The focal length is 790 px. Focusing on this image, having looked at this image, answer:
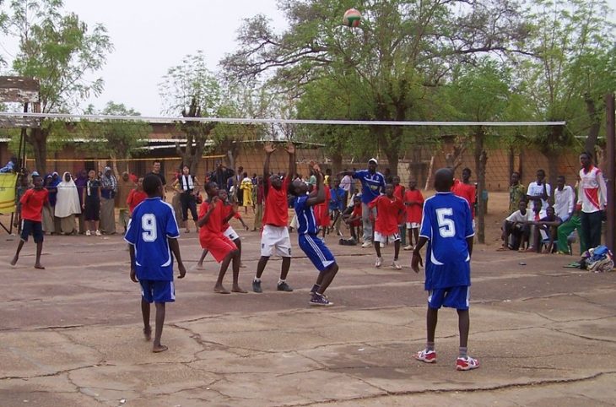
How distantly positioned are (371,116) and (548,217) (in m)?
7.17

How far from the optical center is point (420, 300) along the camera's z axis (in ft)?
36.6

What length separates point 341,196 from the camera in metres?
21.7

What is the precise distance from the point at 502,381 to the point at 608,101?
876cm

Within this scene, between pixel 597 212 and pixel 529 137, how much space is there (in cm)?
1050

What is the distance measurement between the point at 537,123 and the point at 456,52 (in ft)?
50.4

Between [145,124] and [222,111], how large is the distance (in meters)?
13.1

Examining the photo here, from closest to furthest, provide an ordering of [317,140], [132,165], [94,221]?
[94,221]
[317,140]
[132,165]

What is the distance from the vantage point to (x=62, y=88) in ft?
92.0

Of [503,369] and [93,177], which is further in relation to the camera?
[93,177]

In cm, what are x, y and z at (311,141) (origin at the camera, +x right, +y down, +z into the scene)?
(13, -217, 2756)

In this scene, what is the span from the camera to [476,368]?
7.25 m

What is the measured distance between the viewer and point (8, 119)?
20969 mm

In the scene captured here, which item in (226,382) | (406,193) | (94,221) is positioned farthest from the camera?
(94,221)

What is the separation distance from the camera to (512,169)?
3250cm

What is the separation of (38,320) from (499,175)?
3578cm

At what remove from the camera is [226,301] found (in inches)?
428

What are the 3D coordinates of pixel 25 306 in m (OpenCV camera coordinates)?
(-3.68, 1.34, 10.27)

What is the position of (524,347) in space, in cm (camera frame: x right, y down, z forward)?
(225, 149, 819)

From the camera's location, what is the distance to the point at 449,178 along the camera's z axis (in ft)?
24.4

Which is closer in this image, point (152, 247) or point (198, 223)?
point (152, 247)

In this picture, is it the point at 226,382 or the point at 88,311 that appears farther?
the point at 88,311

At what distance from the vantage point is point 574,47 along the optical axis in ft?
73.9
